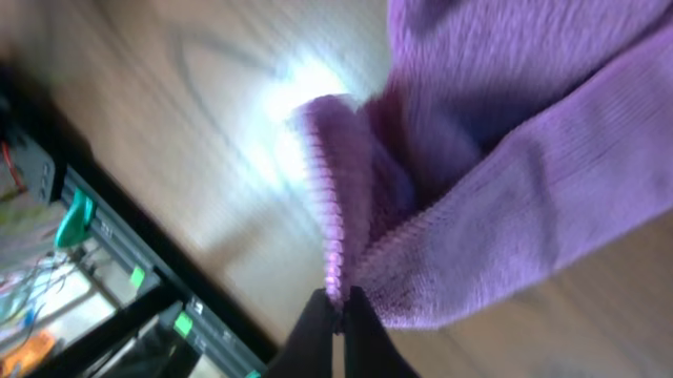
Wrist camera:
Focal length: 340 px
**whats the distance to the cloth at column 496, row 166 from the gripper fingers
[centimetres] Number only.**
11.0

